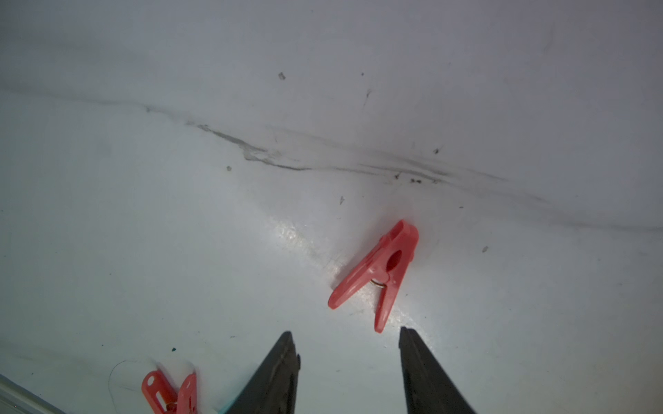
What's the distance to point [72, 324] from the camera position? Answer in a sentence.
It's 6.0 inches away.
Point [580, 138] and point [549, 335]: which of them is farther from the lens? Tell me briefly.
point [549, 335]
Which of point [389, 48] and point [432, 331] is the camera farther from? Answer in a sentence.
Point [432, 331] is further away.
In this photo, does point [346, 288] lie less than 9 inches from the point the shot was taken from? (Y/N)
Y.
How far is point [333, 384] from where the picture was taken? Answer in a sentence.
It's 5.7 inches away.
